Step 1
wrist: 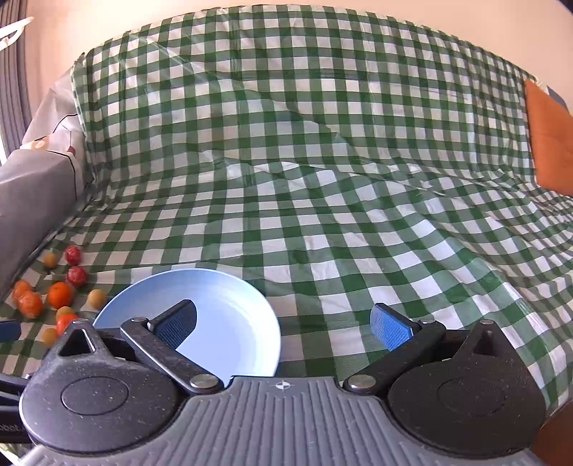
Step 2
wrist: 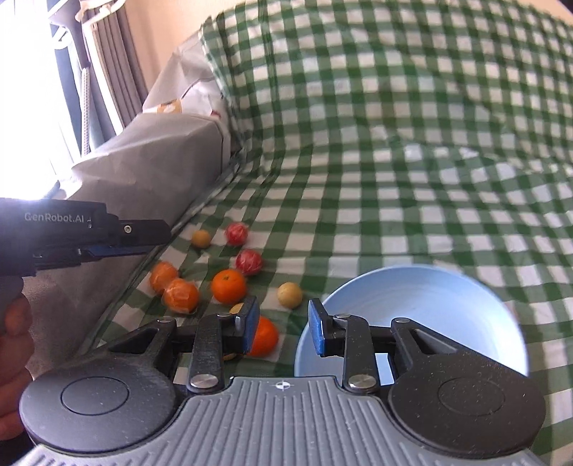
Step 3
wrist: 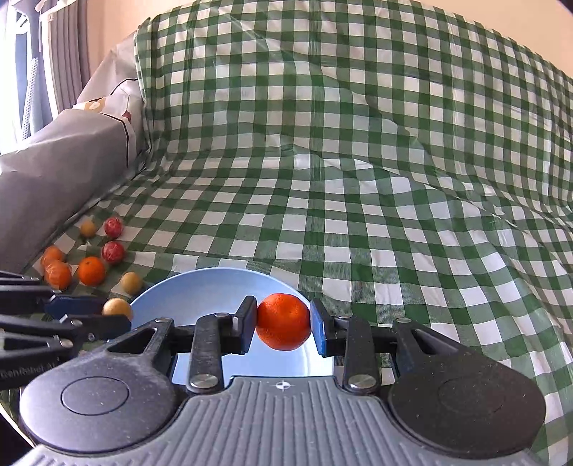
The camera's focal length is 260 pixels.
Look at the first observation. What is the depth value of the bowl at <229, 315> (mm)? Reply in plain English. The z-distance from the camera to the bowl at <229, 315> is 278 millimetres.
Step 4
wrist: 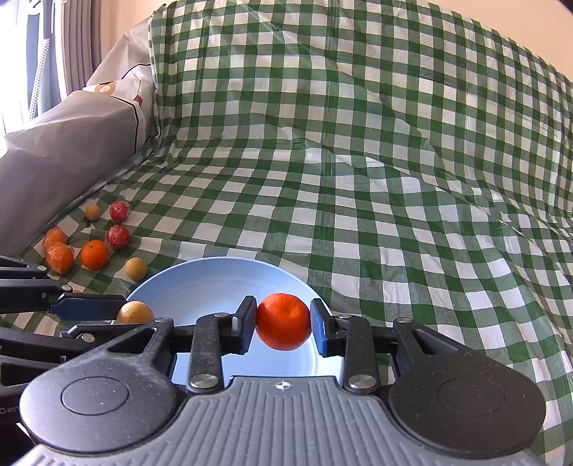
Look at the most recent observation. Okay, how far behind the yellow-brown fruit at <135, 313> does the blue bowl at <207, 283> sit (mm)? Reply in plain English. Measured from the camera, the blue bowl at <207, 283> sits behind the yellow-brown fruit at <135, 313> by 115 millimetres.
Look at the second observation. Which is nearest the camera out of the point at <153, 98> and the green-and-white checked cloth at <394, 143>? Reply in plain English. When the point at <153, 98> and the green-and-white checked cloth at <394, 143> are compared by distance to the camera, the closer is the green-and-white checked cloth at <394, 143>.
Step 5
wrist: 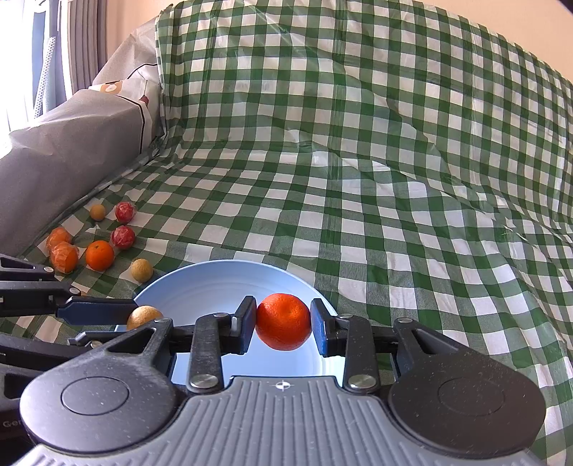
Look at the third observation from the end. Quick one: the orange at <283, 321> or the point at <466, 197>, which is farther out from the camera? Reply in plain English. Seen from the camera, of the point at <466, 197> and the orange at <283, 321> the further one is the point at <466, 197>.
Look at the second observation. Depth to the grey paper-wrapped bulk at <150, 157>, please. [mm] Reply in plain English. Relative to the camera, the grey paper-wrapped bulk at <150, 157> sits at a depth of 353 millimetres.
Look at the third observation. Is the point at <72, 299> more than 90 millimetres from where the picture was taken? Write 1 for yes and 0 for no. 1
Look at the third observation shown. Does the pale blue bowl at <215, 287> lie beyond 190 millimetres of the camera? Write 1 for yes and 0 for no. 1
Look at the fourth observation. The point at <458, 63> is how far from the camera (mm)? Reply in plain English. Relative to the camera, the point at <458, 63> sits at a depth of 414 millimetres.
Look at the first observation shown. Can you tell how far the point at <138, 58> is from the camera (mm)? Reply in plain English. The camera is separated from the point at <138, 58> by 493 millimetres.
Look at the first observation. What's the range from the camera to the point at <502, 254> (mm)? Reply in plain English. The point at <502, 254> has a depth from the camera of 349 millimetres.
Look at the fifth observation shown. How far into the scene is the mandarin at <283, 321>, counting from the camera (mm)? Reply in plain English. The distance between the lens and the mandarin at <283, 321> is 121 millimetres.
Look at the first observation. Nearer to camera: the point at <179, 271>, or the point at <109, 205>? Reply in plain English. When the point at <179, 271> and the point at <109, 205> are compared by distance to the camera, the closer is the point at <179, 271>.
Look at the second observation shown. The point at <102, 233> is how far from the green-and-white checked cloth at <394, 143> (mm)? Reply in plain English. Measured point to point, the green-and-white checked cloth at <394, 143> and the point at <102, 233> are 508 millimetres apart.
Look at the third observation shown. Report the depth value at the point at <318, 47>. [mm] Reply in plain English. Seen from the camera, the point at <318, 47> lies at a depth of 466 millimetres.
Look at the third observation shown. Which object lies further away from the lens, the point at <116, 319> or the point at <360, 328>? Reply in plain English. Of the two, the point at <116, 319> and the point at <360, 328>, the farther is the point at <116, 319>.
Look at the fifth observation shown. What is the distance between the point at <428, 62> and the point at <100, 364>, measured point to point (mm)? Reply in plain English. A straight line from the point at <428, 62> to the point at <100, 364> would be 675 millimetres long.
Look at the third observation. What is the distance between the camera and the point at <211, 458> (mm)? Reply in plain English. The distance between the camera and the point at <211, 458> comes out to 33 millimetres.
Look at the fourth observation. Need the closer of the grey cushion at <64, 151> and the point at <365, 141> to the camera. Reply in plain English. For the grey cushion at <64, 151> versus the point at <365, 141>, closer to the camera is the grey cushion at <64, 151>.
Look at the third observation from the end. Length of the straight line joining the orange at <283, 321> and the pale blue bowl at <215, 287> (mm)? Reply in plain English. A string stretched from the orange at <283, 321> to the pale blue bowl at <215, 287> would measure 172 millimetres.
